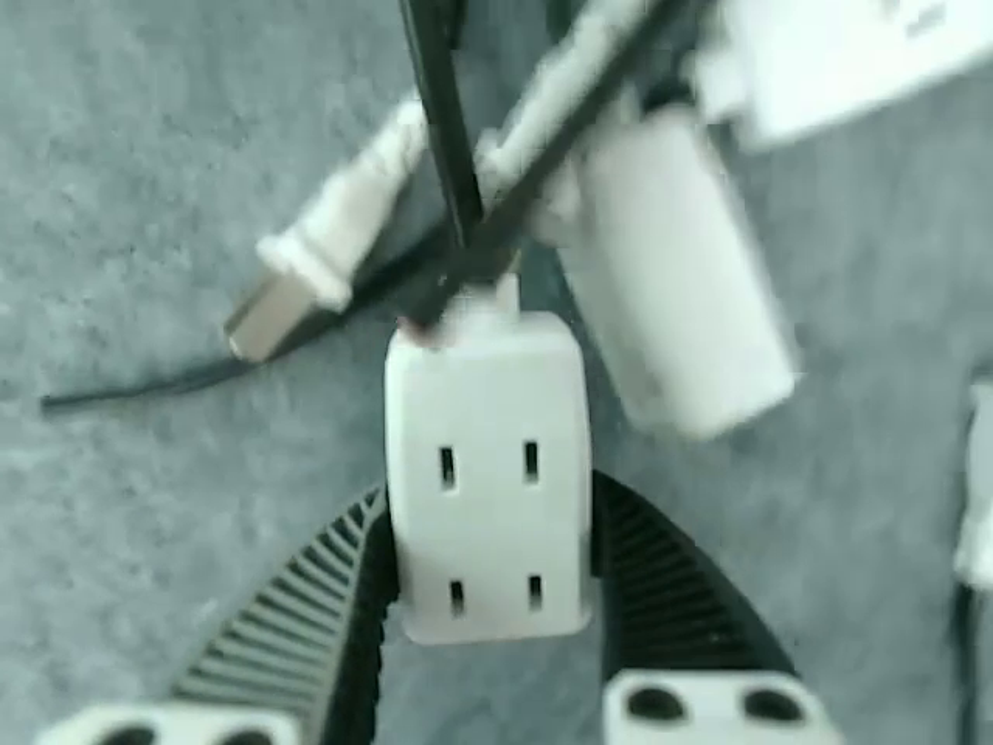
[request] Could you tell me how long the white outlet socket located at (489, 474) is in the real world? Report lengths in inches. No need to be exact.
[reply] 2 inches
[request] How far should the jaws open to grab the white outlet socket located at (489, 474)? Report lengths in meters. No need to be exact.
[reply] 0.03 meters
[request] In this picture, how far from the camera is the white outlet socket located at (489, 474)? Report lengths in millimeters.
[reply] 101 millimeters
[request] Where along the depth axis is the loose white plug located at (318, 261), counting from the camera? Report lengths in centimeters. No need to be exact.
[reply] 10 centimeters
